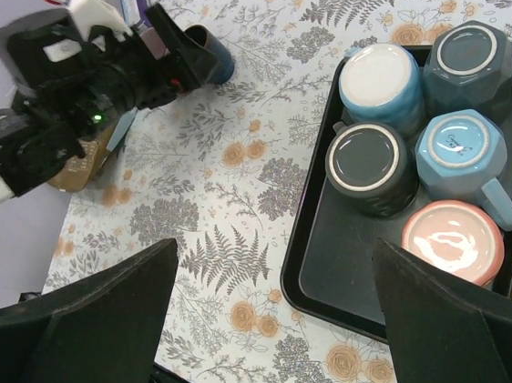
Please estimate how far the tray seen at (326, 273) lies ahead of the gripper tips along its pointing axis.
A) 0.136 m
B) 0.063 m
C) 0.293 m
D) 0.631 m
A

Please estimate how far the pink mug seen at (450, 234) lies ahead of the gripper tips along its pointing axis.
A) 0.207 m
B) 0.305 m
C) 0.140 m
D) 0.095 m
D

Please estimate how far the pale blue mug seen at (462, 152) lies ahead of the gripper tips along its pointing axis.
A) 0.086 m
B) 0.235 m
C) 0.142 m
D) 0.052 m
C

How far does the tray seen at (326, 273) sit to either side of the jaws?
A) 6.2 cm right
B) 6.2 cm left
A

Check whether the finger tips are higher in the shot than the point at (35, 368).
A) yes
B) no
A

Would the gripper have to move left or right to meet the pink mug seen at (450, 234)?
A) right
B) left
A

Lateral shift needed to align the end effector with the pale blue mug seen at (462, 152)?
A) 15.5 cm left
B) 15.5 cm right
B

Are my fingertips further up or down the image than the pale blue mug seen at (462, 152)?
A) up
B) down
B

